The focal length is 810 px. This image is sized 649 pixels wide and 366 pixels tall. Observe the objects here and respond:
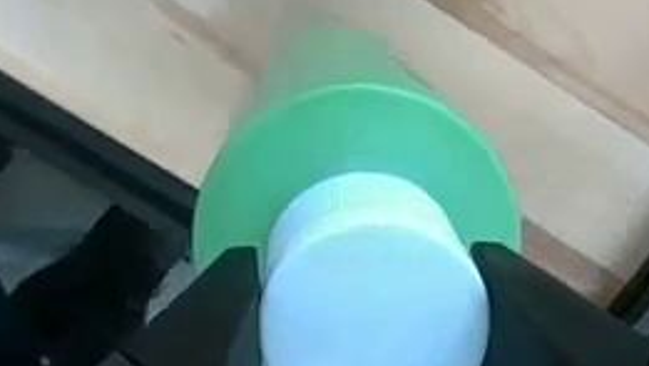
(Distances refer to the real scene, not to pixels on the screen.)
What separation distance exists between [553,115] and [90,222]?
33.97 inches

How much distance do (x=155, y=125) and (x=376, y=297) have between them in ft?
0.63

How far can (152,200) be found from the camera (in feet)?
0.94

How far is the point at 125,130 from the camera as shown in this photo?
28.1cm

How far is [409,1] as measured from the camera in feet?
0.87

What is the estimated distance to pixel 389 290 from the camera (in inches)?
4.00

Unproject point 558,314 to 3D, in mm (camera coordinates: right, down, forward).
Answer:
(24, 13, 83)

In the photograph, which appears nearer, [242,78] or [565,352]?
[565,352]

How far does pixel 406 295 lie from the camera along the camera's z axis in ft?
0.33

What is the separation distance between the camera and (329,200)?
11.4 centimetres

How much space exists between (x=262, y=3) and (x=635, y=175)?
0.14 meters

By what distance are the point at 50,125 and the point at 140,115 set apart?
1.26 inches

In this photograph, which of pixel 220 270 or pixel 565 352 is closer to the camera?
pixel 565 352

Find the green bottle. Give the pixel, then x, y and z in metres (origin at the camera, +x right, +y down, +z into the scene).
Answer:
(354, 250), at (0.004, 0.008, 0.101)

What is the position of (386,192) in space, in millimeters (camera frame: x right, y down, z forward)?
(9, 1, 115)

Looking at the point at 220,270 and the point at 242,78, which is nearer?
the point at 220,270

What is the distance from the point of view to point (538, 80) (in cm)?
27.2

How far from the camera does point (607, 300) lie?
295 millimetres
